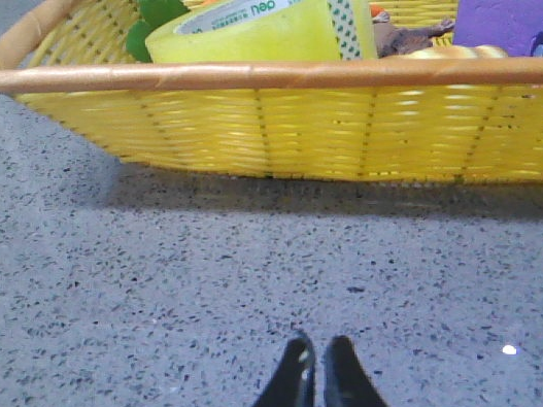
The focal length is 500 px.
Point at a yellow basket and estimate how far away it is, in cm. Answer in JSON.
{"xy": [372, 134], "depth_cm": 21.5}
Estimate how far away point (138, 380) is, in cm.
16.2
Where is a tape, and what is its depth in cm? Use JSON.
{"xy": [264, 28], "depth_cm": 21.7}
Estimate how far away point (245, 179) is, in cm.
25.6
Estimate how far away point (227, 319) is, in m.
0.182
